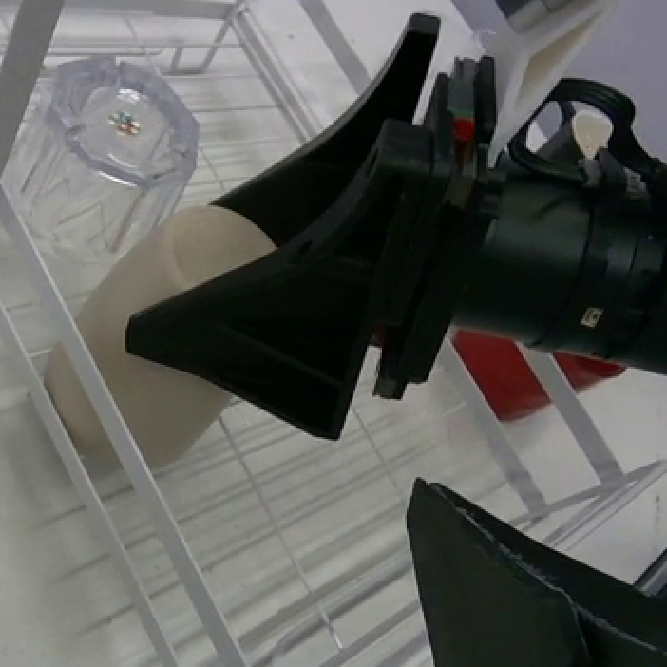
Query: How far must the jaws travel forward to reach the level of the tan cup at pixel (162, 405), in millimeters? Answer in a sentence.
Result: Measured along the approach axis, the fingertips are short of the tan cup at pixel (162, 405) by 112mm.
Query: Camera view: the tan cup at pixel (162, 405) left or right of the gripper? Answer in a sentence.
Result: Measured against the claw, the tan cup at pixel (162, 405) lies left.
